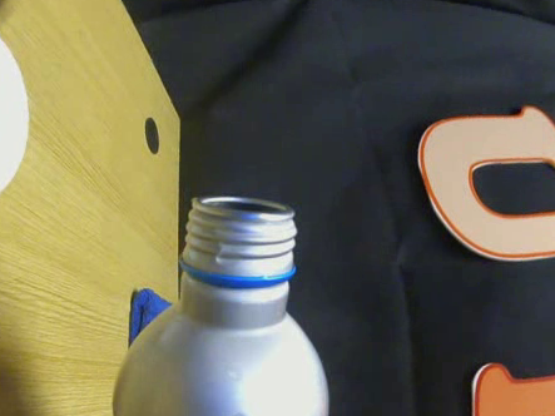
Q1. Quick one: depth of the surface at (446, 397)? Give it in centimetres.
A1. 37.0 centimetres

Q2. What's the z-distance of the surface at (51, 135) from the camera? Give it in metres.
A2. 0.274 metres

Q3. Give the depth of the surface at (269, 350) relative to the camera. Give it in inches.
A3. 3.5 inches

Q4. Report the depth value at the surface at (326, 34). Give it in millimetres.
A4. 583 millimetres

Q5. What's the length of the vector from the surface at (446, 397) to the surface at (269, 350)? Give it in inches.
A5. 15.5 inches

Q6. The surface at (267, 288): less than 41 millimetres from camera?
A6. nope

